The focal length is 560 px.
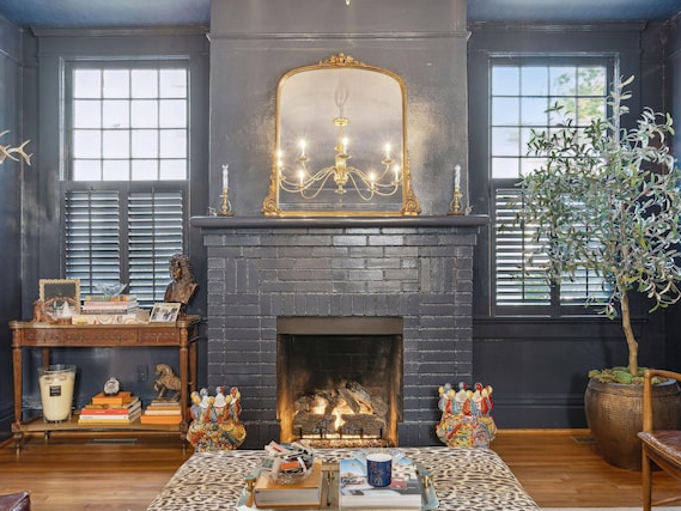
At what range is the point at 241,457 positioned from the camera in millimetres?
2310

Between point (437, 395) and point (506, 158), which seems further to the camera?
point (506, 158)

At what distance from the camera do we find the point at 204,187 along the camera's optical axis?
13.9 ft

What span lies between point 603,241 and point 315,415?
7.18 ft

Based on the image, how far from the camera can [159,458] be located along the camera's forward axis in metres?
3.60

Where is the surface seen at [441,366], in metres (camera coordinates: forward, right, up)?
(3.62, 0.65, -0.72)

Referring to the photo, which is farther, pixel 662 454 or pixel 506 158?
pixel 506 158

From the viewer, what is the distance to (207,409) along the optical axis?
3.34m

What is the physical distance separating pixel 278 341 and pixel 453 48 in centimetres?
225

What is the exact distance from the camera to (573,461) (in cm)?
351

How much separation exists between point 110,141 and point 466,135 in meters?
2.69

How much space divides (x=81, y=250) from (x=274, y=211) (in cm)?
169

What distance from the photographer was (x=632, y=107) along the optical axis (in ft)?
13.7

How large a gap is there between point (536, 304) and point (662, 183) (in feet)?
4.00

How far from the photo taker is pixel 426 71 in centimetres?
370

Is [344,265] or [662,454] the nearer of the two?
[662,454]

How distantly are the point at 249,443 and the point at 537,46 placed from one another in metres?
3.53

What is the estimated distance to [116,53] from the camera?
428 cm

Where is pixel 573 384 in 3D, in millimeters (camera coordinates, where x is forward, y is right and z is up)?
(4166, 1742, -965)

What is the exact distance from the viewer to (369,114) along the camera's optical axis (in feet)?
12.2

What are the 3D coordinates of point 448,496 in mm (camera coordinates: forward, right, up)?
(1922, 371, -828)

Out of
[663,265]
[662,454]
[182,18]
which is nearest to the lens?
[662,454]

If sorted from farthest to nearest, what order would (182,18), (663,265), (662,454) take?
(182,18)
(663,265)
(662,454)
